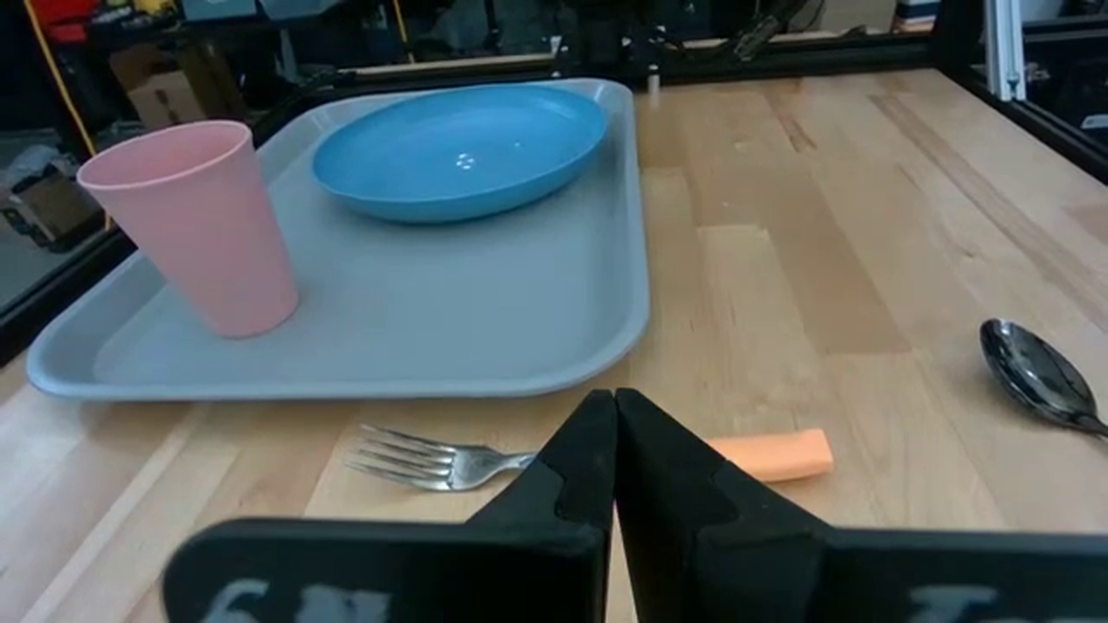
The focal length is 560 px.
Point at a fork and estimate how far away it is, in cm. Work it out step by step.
Pixel: (418, 461)
Opposite edges: (435, 490), (443, 444)
Span in the image = √((443 − 435)² + (490 − 444)²) = 47 px
Physical span ≈ 2.1 cm
Depth = focal length × physical span ÷ span in the image = 560 × 2.1 ÷ 47 = 25.0 cm
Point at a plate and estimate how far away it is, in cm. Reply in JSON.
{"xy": [463, 153], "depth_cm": 50.4}
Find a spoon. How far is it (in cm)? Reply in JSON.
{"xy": [1036, 374], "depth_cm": 24.0}
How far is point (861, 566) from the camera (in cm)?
3.5
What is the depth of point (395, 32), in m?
2.176
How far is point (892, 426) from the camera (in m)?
0.243
